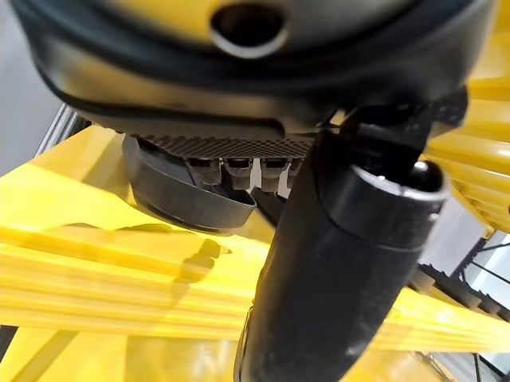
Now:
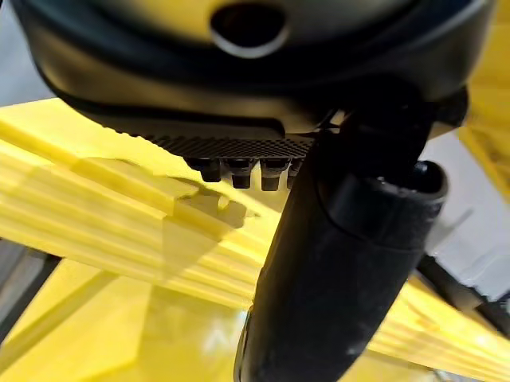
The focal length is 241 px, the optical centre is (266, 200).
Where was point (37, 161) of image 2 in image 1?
[22, 252]
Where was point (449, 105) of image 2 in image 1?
on the gripper
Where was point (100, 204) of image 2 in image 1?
[88, 279]
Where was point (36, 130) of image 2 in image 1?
[14, 220]
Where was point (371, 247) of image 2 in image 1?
on the gripper
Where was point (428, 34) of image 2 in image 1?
on the gripper
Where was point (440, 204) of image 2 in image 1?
on the gripper
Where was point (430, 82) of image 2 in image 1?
on the gripper
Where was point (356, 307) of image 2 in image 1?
on the gripper
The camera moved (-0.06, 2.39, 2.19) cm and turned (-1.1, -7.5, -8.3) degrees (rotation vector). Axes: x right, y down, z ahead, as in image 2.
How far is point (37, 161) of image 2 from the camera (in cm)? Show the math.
In image 1: (22, 252)
Lens distortion: small
With the camera's turn undone = (22, 252) rotated by (1.1, 7.5, 8.3) degrees = (75, 212)
Shift in y = 212 - 161 = 51 px
Pixels from centre = 212 - 200 = 12 px
Depth = (focal length * move down - pixels from centre * move ahead) / shift = (241 * 2.39 - 12 * 2.19) / 51 = (575.99 - 26.28) / 51 = 549.71 / 51 = 10.8 cm
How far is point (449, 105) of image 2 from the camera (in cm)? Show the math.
In image 1: it moves with the camera, so can't triangulate
Estimated depth ~ 5.8 cm
